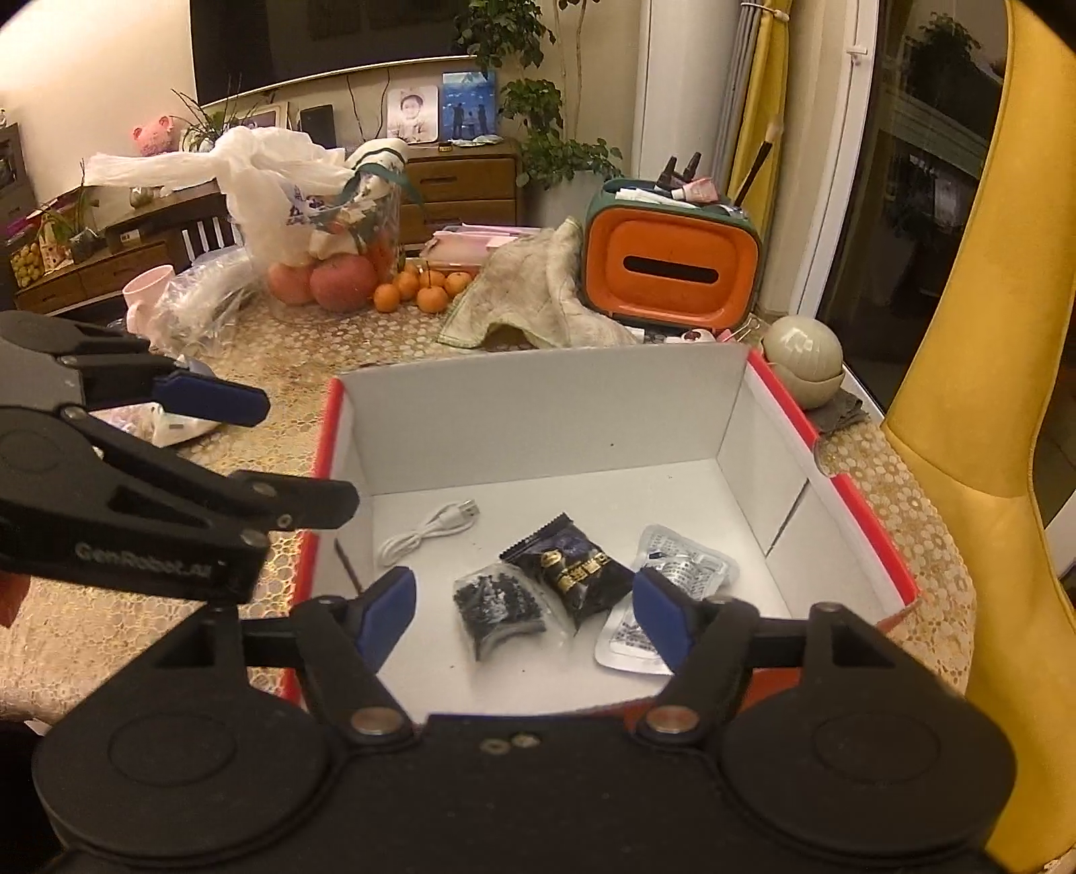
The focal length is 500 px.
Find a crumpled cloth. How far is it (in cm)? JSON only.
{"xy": [539, 296], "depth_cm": 54.2}
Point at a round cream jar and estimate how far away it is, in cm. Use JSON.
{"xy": [804, 353], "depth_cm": 40.2}
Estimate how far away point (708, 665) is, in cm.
7.0
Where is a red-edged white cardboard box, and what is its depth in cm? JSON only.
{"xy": [539, 404], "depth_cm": 32.8}
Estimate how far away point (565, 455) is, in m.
0.363
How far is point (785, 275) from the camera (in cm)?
139.6
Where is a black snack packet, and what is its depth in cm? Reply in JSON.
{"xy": [572, 572], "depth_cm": 28.0}
